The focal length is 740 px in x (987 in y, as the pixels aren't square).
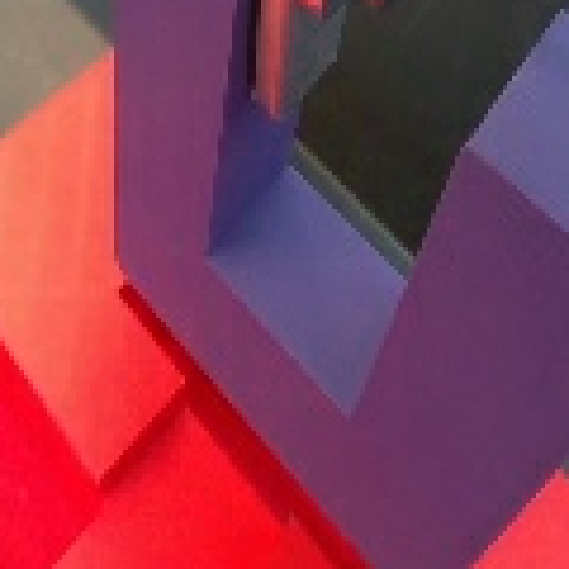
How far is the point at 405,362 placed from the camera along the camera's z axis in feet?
0.450

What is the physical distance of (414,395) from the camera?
0.140 meters

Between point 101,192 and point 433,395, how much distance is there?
0.143 metres

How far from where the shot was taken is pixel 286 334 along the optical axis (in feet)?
0.536

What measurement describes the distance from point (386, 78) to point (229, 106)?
0.179 m

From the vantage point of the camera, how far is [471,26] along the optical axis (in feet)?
0.920

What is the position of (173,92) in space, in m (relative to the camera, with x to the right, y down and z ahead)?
(-0.022, -0.029, 0.144)

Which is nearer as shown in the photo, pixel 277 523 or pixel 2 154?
pixel 277 523

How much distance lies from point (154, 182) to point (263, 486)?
3.42 inches

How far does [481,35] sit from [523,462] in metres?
0.178

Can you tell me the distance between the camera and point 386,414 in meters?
0.148

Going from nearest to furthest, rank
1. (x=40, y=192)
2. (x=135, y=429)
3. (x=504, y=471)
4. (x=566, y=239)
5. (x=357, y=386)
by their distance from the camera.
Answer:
(x=566, y=239), (x=504, y=471), (x=357, y=386), (x=135, y=429), (x=40, y=192)

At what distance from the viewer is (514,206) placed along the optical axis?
0.105 meters

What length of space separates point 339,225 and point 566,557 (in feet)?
0.322

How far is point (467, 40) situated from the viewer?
283mm

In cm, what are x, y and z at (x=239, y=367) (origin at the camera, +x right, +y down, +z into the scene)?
(-1.1, 1.4, 17.9)

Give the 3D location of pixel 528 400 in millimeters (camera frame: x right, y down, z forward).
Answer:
(37, 13, 122)

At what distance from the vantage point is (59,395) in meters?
0.212

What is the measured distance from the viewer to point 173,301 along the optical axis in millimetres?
187

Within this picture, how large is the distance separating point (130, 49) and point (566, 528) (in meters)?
0.157

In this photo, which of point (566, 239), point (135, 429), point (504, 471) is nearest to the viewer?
point (566, 239)

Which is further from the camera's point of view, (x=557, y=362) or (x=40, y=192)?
(x=40, y=192)

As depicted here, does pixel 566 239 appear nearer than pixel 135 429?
Yes
